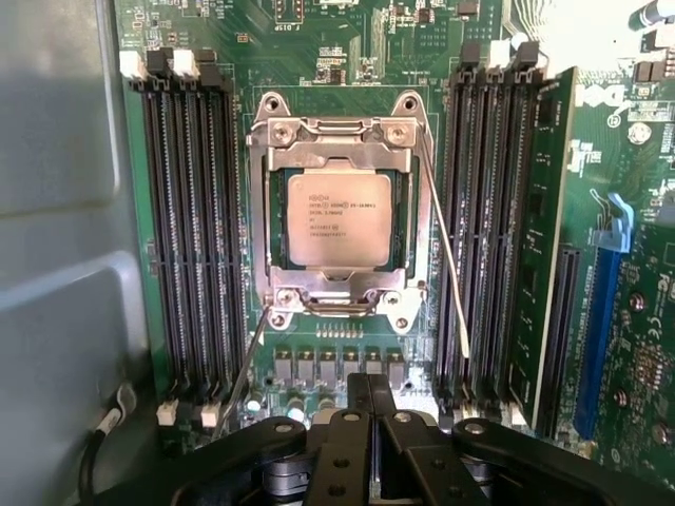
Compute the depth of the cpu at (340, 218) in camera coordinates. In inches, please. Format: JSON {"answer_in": 6.8}
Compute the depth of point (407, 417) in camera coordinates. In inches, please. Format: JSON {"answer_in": 4.3}
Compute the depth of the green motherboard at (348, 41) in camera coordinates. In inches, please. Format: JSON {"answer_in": 6.5}
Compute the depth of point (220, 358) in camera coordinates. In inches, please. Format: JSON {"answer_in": 7.7}
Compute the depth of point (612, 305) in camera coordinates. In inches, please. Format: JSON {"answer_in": 6.8}
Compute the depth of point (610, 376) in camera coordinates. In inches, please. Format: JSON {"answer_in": 6.8}
